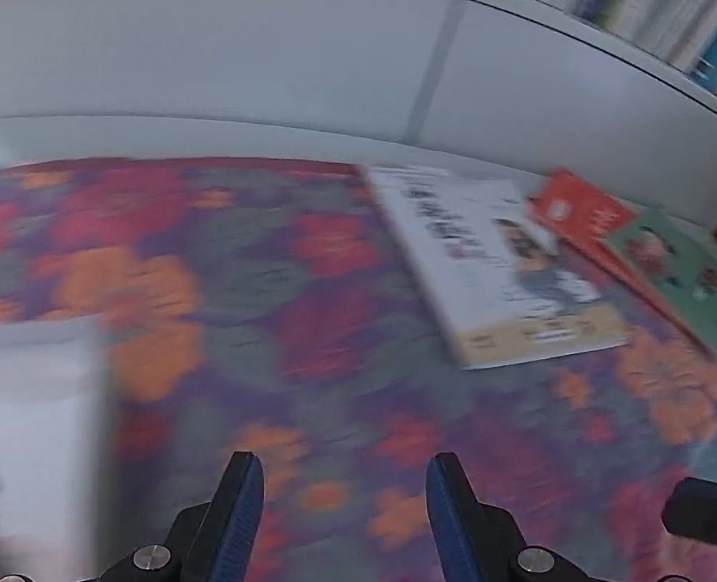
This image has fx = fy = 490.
Input: the depth at the flowered cloth seen at (264, 317) in cm? Roughly is fine.
Output: around 29 centimeters
Input: What distance separates point (170, 466) from the camera in cm? Roughly is fine.
Output: around 21 centimeters
Input: Q: distance between point (407, 300) and point (111, 580) in cm? Roughly is fine.
Output: around 28 centimeters
